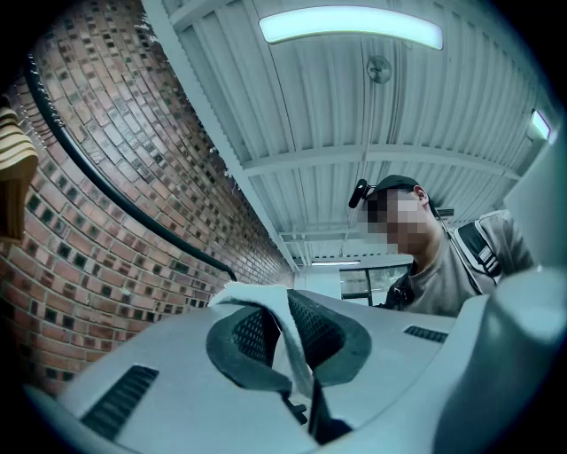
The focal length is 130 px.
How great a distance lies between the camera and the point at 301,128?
1.199 meters

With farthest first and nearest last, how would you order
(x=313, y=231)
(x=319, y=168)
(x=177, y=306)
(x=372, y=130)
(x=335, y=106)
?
(x=313, y=231) > (x=319, y=168) > (x=372, y=130) > (x=335, y=106) > (x=177, y=306)

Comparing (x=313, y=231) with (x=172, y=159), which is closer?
(x=172, y=159)

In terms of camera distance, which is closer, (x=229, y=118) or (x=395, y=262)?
(x=229, y=118)

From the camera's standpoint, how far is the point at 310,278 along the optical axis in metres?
3.835

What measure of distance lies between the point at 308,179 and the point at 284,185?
0.352m

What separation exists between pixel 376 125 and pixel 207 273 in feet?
6.724

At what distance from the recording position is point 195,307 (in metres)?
0.694

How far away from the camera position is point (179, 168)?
65.9cm

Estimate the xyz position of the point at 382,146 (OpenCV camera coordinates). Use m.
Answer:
(1.082, -0.860, 1.135)

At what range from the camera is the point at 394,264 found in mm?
3526

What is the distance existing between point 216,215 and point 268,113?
111.0cm

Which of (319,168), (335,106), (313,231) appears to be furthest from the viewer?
(313,231)

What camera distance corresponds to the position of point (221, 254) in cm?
101.7

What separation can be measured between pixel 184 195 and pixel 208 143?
509 millimetres

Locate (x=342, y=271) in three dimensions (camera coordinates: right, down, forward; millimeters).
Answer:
(1853, 1447, 3849)

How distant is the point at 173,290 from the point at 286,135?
163.3cm

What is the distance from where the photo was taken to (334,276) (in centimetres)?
371.2

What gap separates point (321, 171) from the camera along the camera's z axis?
1.615 m

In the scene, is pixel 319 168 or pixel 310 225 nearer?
pixel 319 168

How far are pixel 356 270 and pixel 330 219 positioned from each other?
248.1 centimetres

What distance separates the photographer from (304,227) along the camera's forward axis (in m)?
2.613

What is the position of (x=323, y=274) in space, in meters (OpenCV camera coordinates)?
(1.233, 1.483, 3.815)
